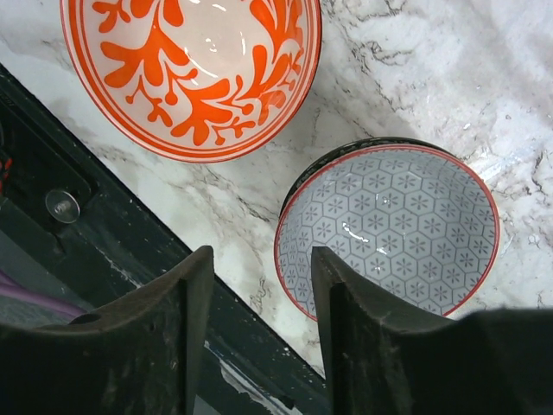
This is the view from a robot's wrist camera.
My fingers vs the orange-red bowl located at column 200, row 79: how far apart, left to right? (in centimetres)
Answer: 3.6 cm left
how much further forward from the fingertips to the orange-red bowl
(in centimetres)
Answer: 10.2 cm
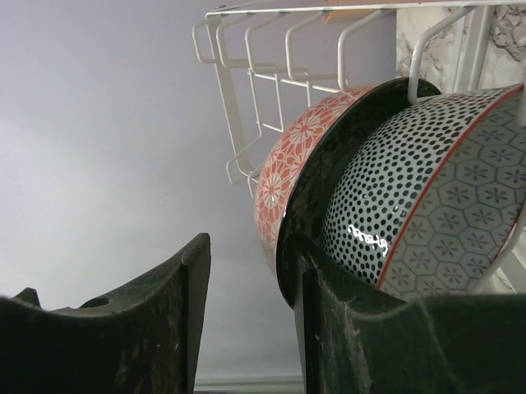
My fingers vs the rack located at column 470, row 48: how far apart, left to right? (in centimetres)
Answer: 16.2 cm right
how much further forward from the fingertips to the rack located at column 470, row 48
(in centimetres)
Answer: 15.3 cm
